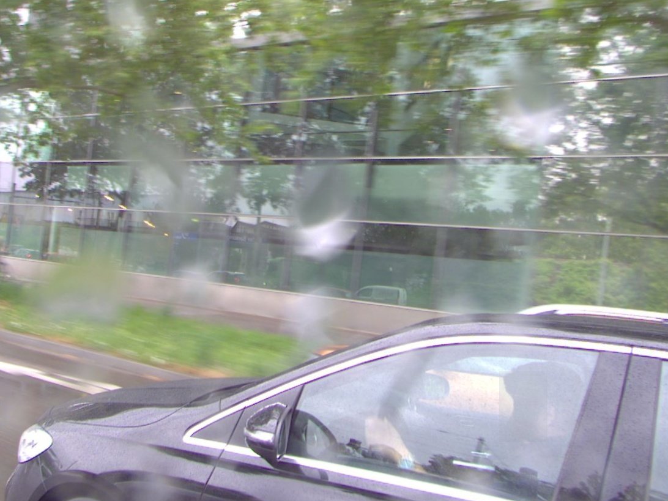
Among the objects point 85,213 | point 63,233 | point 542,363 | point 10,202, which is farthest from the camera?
point 63,233

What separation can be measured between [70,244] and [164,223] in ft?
44.4

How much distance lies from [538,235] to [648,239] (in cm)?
257

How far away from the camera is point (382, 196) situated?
2480 cm

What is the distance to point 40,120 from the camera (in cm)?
1913

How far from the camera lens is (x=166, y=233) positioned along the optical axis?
1375 inches

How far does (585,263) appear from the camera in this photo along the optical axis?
1682 centimetres

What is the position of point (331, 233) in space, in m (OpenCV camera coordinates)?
(-0.21, -0.75, 30.45)

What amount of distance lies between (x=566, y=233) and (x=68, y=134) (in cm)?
1504

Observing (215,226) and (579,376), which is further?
(215,226)

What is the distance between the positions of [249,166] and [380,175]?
5.84m

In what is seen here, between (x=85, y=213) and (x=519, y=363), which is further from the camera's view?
(x=85, y=213)

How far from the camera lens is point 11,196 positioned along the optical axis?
2762 cm

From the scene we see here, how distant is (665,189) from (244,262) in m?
63.5

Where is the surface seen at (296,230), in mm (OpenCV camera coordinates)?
(-1329, -622, 20680)

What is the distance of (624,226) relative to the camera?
54.1 ft

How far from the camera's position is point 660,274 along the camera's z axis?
16065mm

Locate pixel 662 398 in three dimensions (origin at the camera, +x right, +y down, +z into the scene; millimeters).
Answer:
(848, 375, 1659)

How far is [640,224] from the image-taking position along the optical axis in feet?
53.6

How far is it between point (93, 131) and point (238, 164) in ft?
30.3

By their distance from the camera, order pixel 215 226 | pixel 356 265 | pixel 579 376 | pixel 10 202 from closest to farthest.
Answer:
1. pixel 579 376
2. pixel 356 265
3. pixel 215 226
4. pixel 10 202

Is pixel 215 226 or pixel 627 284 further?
pixel 215 226

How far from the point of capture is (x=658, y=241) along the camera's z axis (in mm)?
16170
